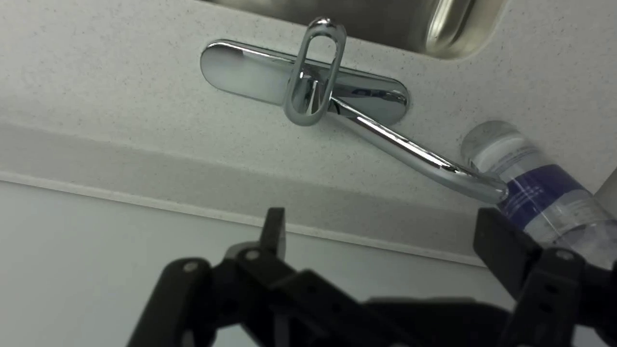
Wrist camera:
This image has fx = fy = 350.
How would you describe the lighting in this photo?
The lighting is fairly dim and soft, with bright reflections on the metal.
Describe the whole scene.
A shiny chrome faucet with a looped handle is mounted on a pale speckled countertop, next to the edge of a metal sink. A clear plastic bottle with a blue and white label is at the right, near the end of the spout. Black gripper parts reach in from the bottom of the view.
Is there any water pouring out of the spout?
No, none is visible.
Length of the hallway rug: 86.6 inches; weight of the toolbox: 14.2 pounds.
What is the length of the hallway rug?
The hallway rug is 86.6 inches long.
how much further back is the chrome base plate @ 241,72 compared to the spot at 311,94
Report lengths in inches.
3.3
